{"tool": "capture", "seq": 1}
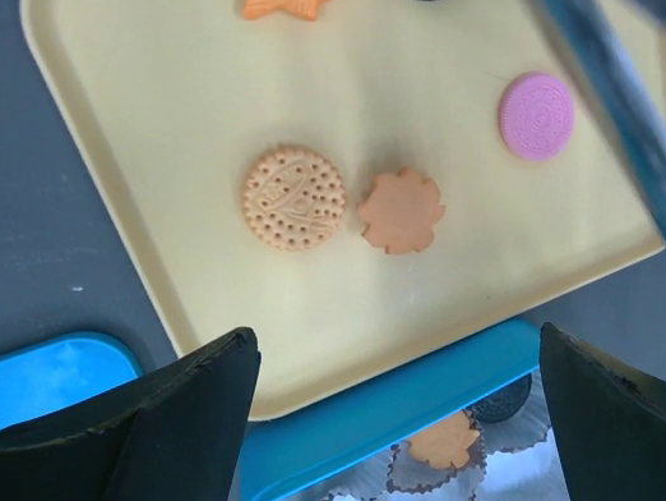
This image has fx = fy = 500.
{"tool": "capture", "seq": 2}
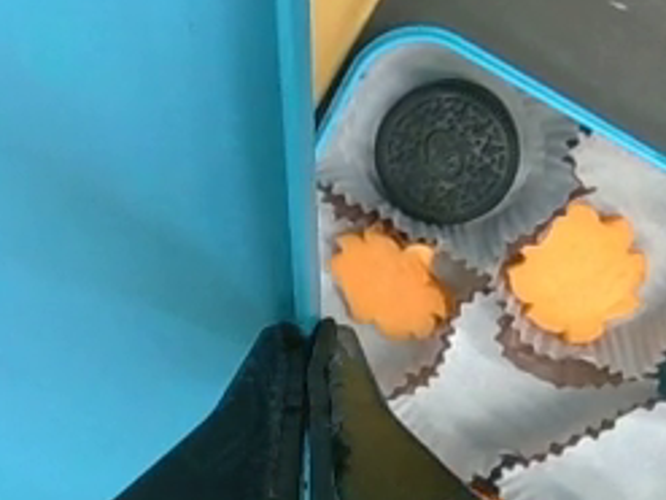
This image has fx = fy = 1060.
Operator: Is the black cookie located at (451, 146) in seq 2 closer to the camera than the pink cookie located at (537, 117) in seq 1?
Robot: no
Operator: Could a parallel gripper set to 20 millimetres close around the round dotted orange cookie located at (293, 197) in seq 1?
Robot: no
